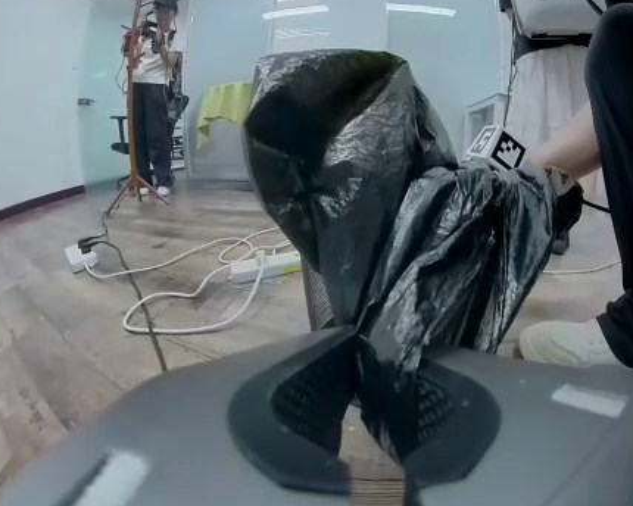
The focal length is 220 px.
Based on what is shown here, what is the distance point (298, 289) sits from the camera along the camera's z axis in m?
0.50

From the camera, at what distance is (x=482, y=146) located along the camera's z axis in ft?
0.87

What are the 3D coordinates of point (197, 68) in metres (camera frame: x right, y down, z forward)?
(-1.443, -2.013, 1.911)

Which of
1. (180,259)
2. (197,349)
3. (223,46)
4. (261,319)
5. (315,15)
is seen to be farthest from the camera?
(223,46)

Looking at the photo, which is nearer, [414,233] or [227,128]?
[414,233]

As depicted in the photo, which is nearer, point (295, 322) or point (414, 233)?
point (414, 233)

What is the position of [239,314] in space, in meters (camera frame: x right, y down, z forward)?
(-0.148, 0.118, 0.424)

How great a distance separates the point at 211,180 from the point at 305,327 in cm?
234.0

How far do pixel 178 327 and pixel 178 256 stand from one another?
12.85 inches

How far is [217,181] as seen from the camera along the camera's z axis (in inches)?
84.10

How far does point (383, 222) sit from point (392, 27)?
236.6cm

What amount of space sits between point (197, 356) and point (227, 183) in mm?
2012

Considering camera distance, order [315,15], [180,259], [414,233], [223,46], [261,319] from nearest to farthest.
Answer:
[414,233] → [261,319] → [180,259] → [315,15] → [223,46]

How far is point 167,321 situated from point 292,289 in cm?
26.1

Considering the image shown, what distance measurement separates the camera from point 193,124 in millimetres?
2210

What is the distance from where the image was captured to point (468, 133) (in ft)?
4.72

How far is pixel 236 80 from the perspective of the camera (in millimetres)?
1878

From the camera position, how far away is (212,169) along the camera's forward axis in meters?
2.36

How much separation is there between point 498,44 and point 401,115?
2512 mm

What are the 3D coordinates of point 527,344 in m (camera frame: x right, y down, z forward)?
(0.328, 0.164, 0.255)

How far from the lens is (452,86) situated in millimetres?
1369

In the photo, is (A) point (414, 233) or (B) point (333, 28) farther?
(B) point (333, 28)

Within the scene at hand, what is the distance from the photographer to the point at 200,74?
193.5 cm
